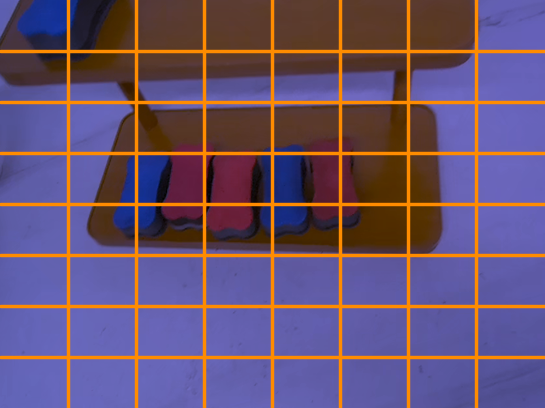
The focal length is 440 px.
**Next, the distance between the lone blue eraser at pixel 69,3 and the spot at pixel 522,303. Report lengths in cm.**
34.8

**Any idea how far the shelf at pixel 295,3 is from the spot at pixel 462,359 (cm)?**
24.1

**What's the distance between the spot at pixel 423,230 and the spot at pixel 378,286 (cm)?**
5.4

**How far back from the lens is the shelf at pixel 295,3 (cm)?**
27.6

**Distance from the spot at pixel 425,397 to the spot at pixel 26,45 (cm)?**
33.8

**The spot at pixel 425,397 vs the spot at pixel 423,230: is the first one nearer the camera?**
Yes

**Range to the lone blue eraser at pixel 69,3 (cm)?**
28.4

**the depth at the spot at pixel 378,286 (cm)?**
32.4

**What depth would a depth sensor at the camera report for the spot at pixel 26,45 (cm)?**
30.4

